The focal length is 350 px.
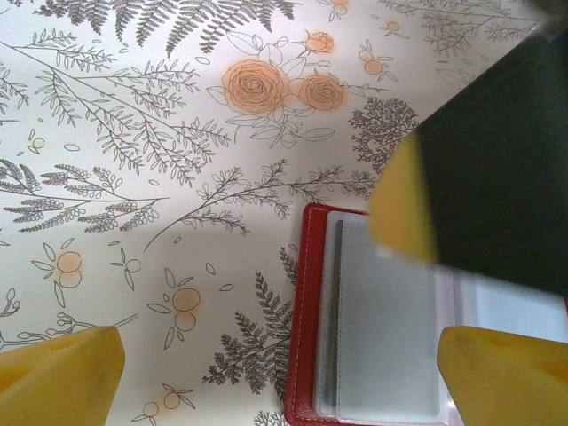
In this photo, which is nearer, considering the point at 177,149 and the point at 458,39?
the point at 177,149

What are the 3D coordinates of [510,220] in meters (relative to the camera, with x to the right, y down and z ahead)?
(0.048, 0.001, 0.073)

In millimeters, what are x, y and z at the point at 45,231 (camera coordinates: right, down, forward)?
(-117, 9, 166)

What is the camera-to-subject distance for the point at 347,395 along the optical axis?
158 mm

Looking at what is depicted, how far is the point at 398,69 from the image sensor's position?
229mm

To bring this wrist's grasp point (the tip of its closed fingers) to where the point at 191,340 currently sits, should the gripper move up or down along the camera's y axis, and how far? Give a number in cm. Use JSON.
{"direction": "down", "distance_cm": 2.4}

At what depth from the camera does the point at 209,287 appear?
0.168 meters

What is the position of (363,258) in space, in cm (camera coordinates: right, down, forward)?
(4.0, 2.4, 18.1)

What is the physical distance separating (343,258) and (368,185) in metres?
0.047

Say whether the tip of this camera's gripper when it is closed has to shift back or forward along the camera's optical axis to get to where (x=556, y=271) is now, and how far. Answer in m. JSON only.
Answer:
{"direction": "back", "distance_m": 0.027}

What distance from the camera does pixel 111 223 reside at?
171 mm

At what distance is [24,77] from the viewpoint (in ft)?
0.624

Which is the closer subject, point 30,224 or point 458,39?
point 30,224

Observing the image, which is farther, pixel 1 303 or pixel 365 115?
pixel 365 115

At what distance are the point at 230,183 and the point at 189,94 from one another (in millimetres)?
61

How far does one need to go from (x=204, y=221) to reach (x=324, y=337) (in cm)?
8.3

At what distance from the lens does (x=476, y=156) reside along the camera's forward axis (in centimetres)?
7.9

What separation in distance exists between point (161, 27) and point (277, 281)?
0.173 meters

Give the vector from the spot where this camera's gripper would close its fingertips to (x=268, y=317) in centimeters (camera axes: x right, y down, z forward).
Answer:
(-1.1, 1.6, 7.3)

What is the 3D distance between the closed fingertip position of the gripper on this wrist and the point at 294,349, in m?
0.074

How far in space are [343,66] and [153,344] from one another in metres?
0.195

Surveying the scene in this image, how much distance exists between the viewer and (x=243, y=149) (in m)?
0.194

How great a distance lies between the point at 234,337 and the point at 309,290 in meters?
0.042

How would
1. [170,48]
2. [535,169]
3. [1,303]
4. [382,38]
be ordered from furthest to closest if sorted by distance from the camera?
1. [382,38]
2. [170,48]
3. [1,303]
4. [535,169]

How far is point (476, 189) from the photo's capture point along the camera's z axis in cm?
7.9

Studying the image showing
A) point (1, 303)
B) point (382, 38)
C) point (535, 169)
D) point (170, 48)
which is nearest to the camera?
point (535, 169)

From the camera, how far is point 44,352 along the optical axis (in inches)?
2.95
